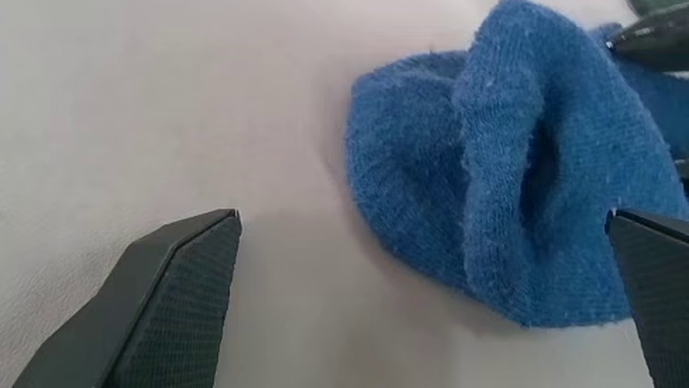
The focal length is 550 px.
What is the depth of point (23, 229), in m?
0.095
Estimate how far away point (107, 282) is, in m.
0.069
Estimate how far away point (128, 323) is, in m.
0.062
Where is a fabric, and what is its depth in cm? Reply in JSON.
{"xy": [493, 155], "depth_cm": 11.0}
